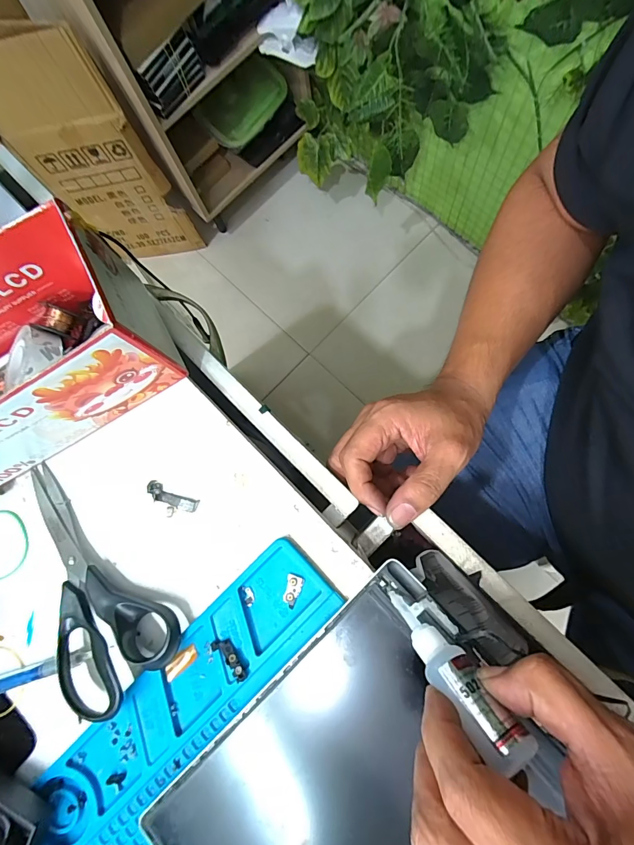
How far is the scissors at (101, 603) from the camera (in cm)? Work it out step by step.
Edge pixels: (31, 472), (180, 644)
Physical size across the view ~ 15.8 cm
Size in pixels = sqrt((180 - 31)**2 + (644 - 472)**2) = 228 px
Focal length ~ 390 px
Depth = focal length * physical size / size in pixels = 390 * 15.8 / 228 = 27.0 cm
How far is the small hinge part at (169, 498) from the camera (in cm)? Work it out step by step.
Edge pixels: (146, 487), (196, 510)
Physical size across the view ~ 4.0 cm
Size in pixels = sqrt((196 - 146)**2 + (510 - 487)**2) = 55 px
Depth = focal length * physical size / size in pixels = 390 * 4.0 / 55 = 28.4 cm
